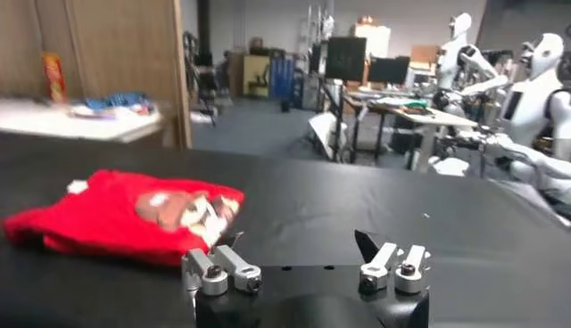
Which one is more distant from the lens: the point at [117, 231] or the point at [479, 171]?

the point at [479, 171]

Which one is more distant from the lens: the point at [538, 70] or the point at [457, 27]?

the point at [457, 27]

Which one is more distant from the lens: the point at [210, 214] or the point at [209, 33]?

the point at [209, 33]

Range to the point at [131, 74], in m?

roughly 1.54 m

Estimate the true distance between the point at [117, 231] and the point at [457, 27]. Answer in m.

roughly 2.95 m

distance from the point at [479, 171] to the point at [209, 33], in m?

roughly 6.21 m

